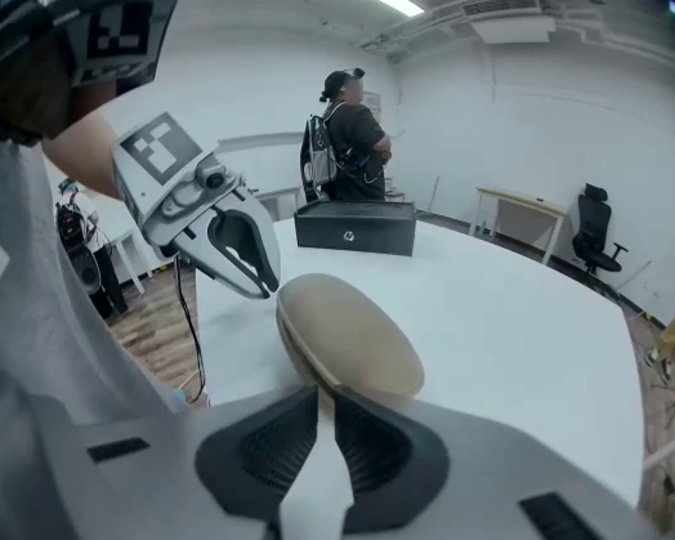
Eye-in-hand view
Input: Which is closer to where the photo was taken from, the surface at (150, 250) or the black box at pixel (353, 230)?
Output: The black box at pixel (353, 230) sits closer.
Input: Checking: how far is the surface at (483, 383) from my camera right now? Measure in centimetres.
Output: About 16 centimetres.
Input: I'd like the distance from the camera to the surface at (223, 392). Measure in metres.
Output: It's about 0.15 metres away.
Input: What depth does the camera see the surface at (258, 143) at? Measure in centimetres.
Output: That's 252 centimetres.
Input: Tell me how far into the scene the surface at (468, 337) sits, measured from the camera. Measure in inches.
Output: 8 inches.
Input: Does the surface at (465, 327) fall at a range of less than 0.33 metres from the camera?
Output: yes
